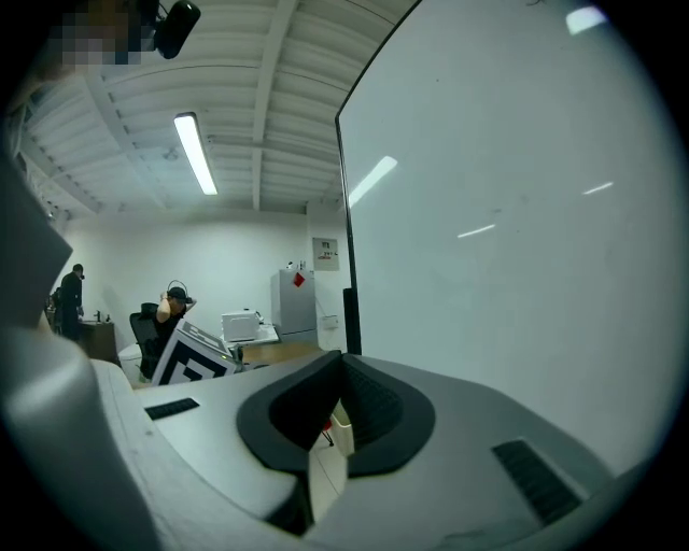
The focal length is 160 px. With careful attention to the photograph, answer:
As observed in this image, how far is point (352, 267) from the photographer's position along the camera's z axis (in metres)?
0.345

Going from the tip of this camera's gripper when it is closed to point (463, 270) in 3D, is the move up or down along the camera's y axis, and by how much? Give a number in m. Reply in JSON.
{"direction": "up", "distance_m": 0.057}

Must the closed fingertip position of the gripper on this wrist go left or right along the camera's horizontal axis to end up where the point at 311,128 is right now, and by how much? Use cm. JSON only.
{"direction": "left", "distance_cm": 30.6}

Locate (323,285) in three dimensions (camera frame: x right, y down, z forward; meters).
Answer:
(-0.299, 0.162, 2.431)

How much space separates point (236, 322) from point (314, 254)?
5.058 feet

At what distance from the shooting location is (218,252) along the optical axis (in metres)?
2.040

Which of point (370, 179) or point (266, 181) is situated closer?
point (370, 179)

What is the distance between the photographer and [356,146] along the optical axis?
0.312 m

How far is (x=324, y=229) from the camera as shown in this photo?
2561mm

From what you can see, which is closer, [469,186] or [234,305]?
[469,186]

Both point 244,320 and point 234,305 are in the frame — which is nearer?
point 244,320

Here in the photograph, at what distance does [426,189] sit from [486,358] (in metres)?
0.199

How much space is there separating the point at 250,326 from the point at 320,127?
1962mm

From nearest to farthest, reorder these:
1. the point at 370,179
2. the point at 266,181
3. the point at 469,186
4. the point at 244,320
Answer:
the point at 469,186 → the point at 370,179 → the point at 244,320 → the point at 266,181

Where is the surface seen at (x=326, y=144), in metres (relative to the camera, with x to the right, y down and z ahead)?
(-0.182, -1.429, 1.505)

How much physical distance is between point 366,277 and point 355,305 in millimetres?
69

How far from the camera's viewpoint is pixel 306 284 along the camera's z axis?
206.1 cm

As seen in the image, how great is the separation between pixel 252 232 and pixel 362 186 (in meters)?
2.470

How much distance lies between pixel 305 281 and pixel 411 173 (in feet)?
6.466

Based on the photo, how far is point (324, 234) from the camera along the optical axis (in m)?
2.551

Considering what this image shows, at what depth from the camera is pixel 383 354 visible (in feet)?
0.846

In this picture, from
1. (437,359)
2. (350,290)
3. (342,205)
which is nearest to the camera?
(437,359)

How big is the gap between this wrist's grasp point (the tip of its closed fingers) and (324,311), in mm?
2336

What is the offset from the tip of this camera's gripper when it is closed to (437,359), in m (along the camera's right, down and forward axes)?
(0.121, 0.050, 0.061)

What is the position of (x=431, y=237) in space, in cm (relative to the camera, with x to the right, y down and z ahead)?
(10.4, -4.5, 17.7)

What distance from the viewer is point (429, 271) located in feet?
0.598

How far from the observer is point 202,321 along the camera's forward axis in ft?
6.028
